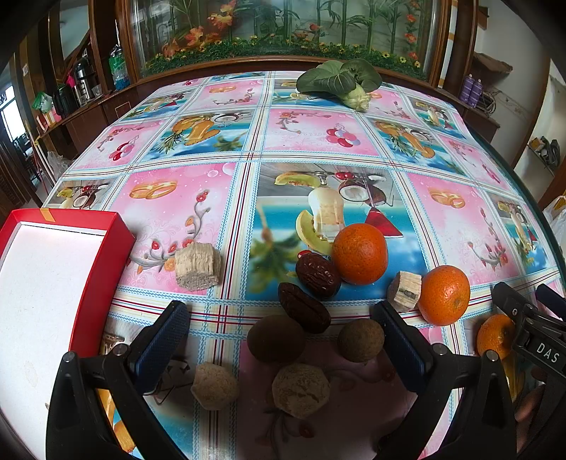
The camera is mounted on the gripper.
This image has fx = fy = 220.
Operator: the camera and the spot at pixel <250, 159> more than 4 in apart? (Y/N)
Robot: Y
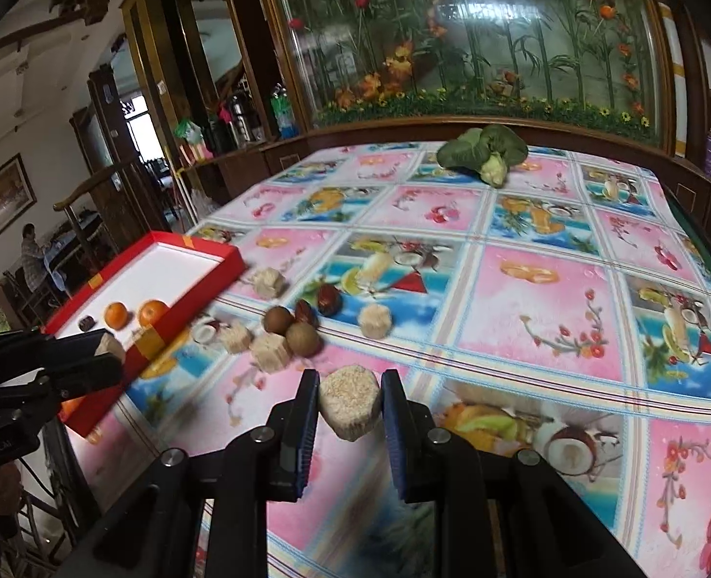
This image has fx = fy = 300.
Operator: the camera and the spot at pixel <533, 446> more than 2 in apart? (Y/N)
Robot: Y
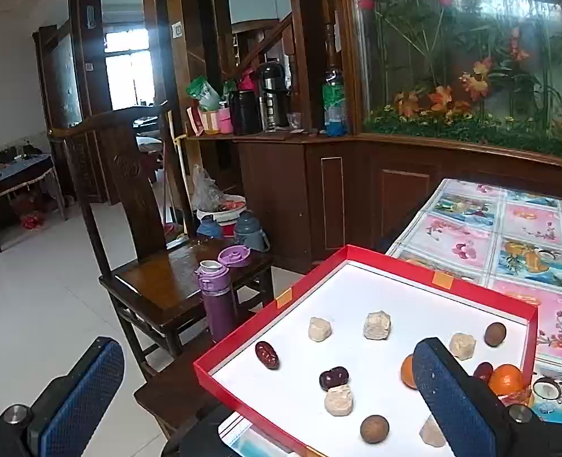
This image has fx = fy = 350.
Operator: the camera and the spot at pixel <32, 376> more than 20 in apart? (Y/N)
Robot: Y
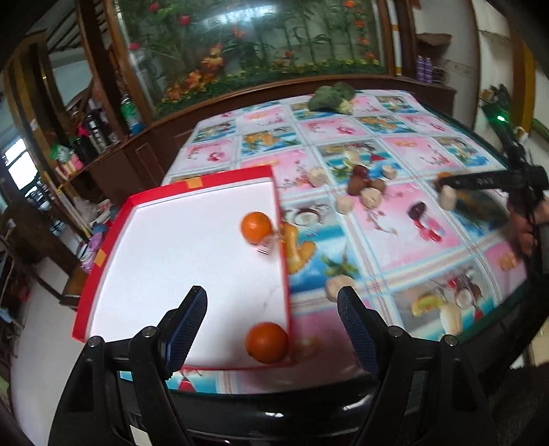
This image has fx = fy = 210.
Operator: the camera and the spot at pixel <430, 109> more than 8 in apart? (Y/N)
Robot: Y
